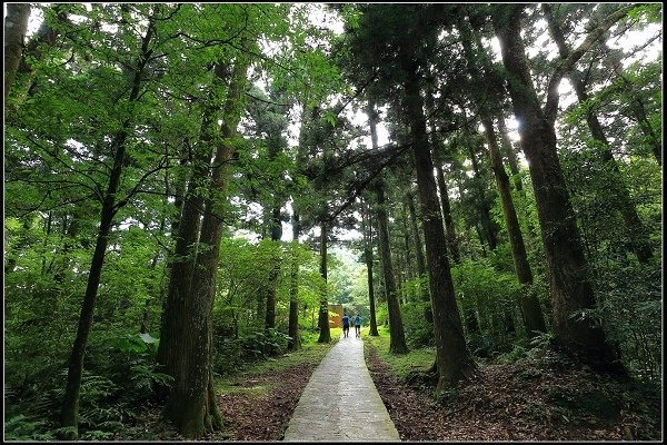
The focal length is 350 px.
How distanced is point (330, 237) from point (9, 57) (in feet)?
53.2

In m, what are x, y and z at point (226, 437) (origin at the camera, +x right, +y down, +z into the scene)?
(-1.43, 2.88, 4.69)

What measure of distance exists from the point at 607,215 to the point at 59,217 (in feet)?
40.6

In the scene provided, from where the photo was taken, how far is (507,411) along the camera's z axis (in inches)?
195

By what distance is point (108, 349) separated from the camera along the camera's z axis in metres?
5.78

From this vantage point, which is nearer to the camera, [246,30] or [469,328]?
[246,30]

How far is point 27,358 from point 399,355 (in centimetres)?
1060

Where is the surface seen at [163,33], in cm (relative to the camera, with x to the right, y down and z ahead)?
(-175, -195, 362)

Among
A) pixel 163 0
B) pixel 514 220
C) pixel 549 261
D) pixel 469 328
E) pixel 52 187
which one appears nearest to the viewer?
pixel 163 0

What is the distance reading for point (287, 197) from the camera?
17.1ft

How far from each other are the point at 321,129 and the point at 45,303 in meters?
6.26

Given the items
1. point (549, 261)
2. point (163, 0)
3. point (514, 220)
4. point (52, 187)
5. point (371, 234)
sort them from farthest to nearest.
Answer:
point (371, 234) > point (514, 220) > point (549, 261) > point (52, 187) > point (163, 0)

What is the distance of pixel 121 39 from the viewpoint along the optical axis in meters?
3.66

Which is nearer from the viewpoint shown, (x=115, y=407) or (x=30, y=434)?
(x=30, y=434)

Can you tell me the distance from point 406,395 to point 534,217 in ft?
20.8

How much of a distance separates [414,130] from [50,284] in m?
7.04

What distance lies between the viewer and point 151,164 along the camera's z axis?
4.50m

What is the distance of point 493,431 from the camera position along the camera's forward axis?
4555 millimetres

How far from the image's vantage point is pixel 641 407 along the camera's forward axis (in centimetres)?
431

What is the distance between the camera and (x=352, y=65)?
7.98 metres

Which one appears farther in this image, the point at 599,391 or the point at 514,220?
the point at 514,220

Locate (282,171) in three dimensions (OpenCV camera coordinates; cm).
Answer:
(-71, -71, 491)

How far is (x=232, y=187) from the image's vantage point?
552cm
